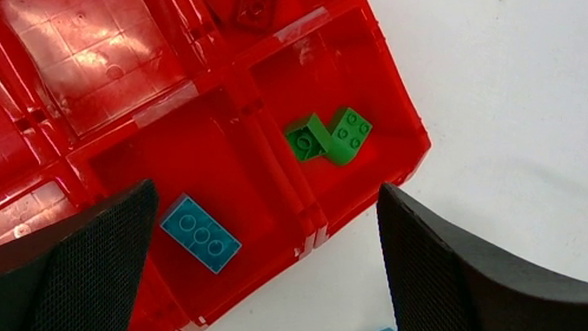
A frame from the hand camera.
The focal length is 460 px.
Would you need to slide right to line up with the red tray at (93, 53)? no
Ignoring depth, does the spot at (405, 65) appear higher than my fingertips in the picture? yes
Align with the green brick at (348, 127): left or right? right
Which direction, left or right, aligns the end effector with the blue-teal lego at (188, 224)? left
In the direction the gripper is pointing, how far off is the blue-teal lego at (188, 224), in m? 0.096 m
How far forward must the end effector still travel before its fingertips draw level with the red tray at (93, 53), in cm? 19.1 cm
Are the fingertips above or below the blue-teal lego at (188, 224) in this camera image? above
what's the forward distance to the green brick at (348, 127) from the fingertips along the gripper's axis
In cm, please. 18.7 cm
